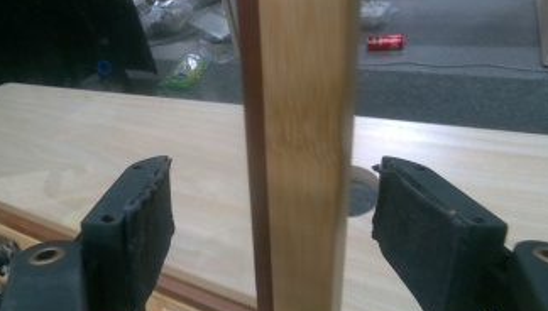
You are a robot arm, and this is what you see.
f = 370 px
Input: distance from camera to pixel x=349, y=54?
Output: 8cm
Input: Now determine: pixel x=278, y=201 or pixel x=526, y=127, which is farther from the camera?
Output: Pixel x=526, y=127
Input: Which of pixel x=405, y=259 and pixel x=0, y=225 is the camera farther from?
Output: Pixel x=0, y=225
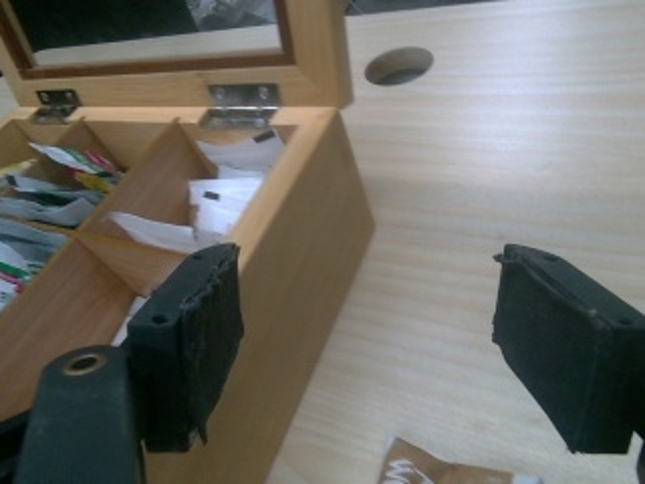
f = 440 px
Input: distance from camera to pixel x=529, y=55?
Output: 28cm
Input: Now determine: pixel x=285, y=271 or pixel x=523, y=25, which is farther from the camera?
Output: Pixel x=523, y=25
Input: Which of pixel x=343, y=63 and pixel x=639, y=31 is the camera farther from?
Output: Pixel x=639, y=31
